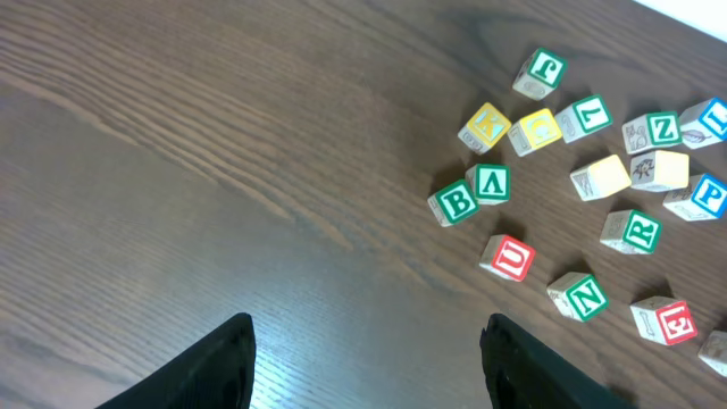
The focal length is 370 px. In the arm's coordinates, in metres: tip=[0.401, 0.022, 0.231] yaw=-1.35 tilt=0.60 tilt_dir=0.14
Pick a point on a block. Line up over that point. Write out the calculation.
Block: at (508, 255)
Going straight down, the gripper lands at: (349, 279)
Error right in the image ≈ 0.132 m
Error up in the image ≈ 0.024 m
Image right, in the arm's axes = (cos(yaw), sin(yaw)) = (cos(-1.35), sin(-1.35)) = (0.219, -0.976)
Image up, in the arm's axes = (-sin(yaw), cos(yaw)) = (0.976, 0.219)
Move = error right * image right + error up * image up = 0.132 * (0.219, -0.976) + 0.024 * (0.976, 0.219) = (0.052, -0.124) m
Goal = tip + move = (0.401, 0.022) + (0.052, -0.124) = (0.453, -0.102) m
Distance to move = sqrt(0.052^2 + (-0.124)^2) = 0.134 m
Lined up to begin with (within 0.02 m)? 0.134 >= 0.02, so no
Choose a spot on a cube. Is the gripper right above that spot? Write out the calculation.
Cube: at (662, 317)
Going straight down, the gripper lands at: (349, 279)
Error right in the image ≈ 0.263 m
Error up in the image ≈ -0.028 m
Image right, in the arm's axes = (cos(yaw), sin(yaw)) = (cos(-1.35), sin(-1.35)) = (0.219, -0.976)
Image up, in the arm's axes = (-sin(yaw), cos(yaw)) = (0.976, 0.219)
Move = error right * image right + error up * image up = 0.263 * (0.219, -0.976) + (-0.028) * (0.976, 0.219) = (0.030, -0.263) m
Goal = tip + move = (0.401, 0.022) + (0.030, -0.263) = (0.431, -0.241) m
Distance to move = sqrt(0.030^2 + (-0.263)^2) = 0.265 m
Lined up (within 0.02 m)? 0.265 >= 0.02, so no
